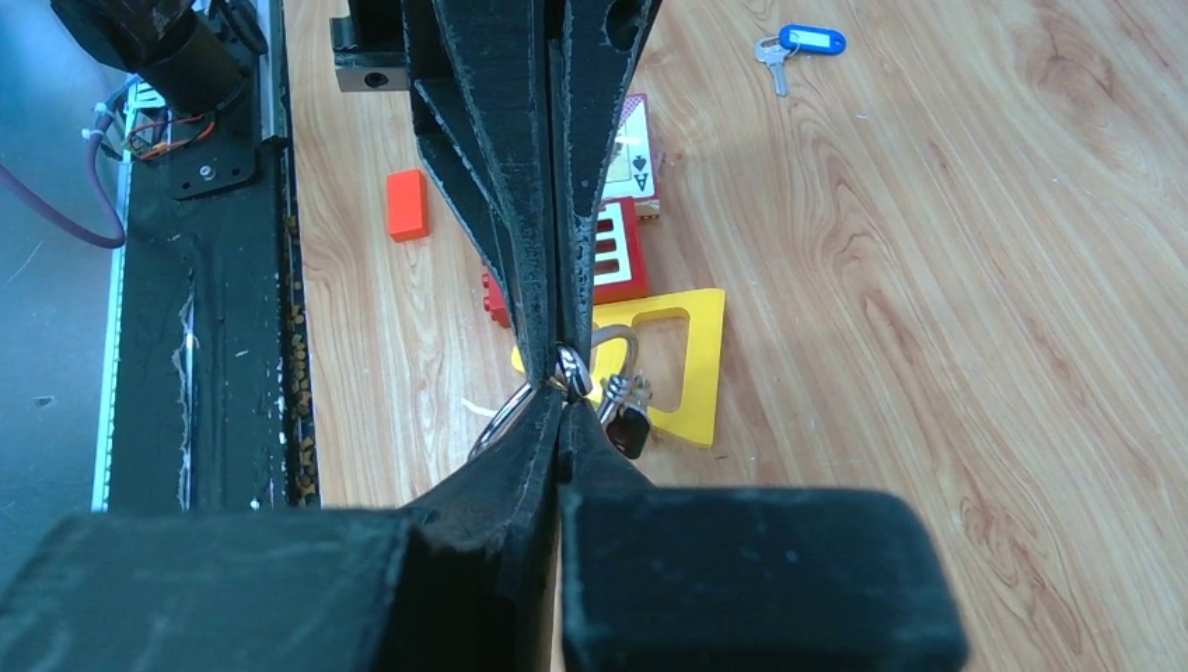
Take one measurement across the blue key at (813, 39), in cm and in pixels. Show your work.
Physical size ≈ 4.9 cm
Opposite edges: (779, 36), (846, 43)
Size in the image = √((846 − 779)² + (43 − 36)²) = 67 px
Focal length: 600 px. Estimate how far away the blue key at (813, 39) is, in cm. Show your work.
Distance from the camera = focal length × physical size ÷ size in the image = 600 × 4.9 ÷ 67 = 43.9 cm
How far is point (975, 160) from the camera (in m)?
0.39
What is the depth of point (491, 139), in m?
0.12
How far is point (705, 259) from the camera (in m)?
0.39
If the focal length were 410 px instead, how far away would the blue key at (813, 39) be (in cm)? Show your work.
Distance from the camera = focal length × physical size ÷ size in the image = 410 × 4.9 ÷ 67 = 30.0 cm
